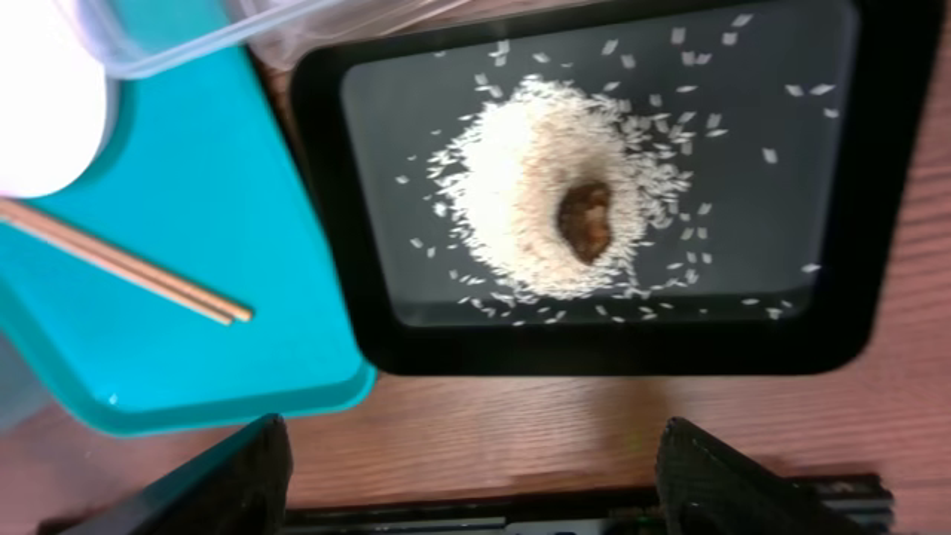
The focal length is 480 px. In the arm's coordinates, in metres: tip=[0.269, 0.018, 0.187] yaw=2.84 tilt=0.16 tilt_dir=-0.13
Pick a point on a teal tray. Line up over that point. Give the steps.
Teal tray: at (189, 195)
Spot straight below the gripper: (530, 176)
Offset right in the picture ≈ -0.222 m
Offset up in the picture ≈ -0.024 m
Picture right, in the arm's axes = (cos(yaw), sin(yaw)) = (cos(2.84), sin(2.84)) = (-0.955, 0.297)
Picture up, in the arm's axes = (-sin(yaw), cos(yaw)) = (-0.297, -0.955)
Move = offset right × picture right + offset up × picture up = -0.222 × (-0.955, 0.297) + (-0.024) × (-0.297, -0.955) = (0.219, -0.043) m
Goal = tip + move = (0.269, 0.018) + (0.219, -0.043) = (0.488, -0.025) m
Distance to move = √(0.219² + (-0.043)²) = 0.223 m
Lined up to begin with (within 0.02 m)? 0.223 ≥ 0.02, so no
